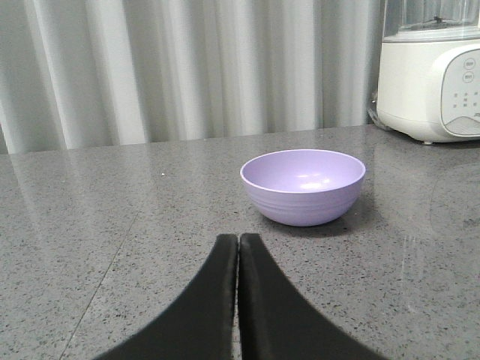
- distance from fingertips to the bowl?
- Distance from the fingertips to the bowl: 35.3 cm.
